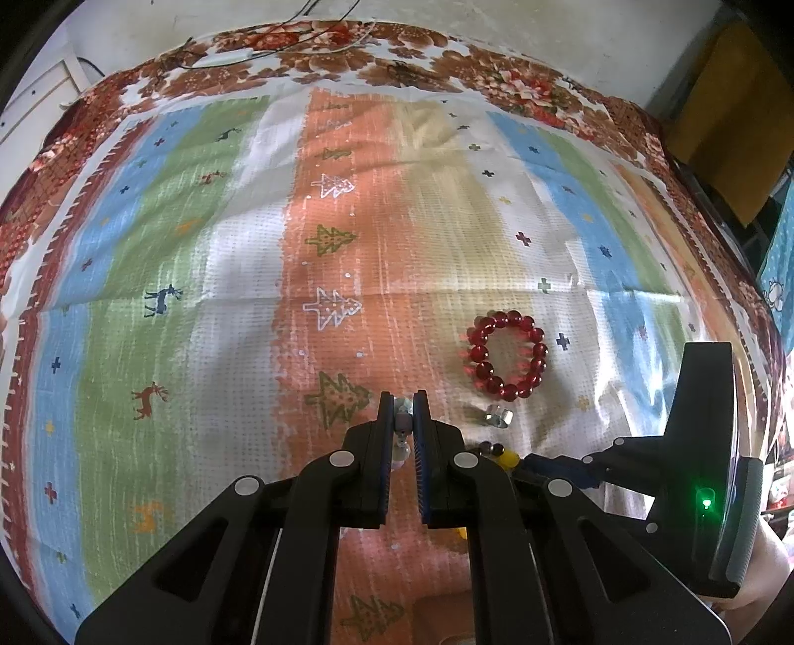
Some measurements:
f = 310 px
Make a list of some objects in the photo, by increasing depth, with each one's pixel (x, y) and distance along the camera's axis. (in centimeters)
- silver ring: [497, 416], 20.4 cm
- red bead bracelet: [478, 353], 22.0 cm

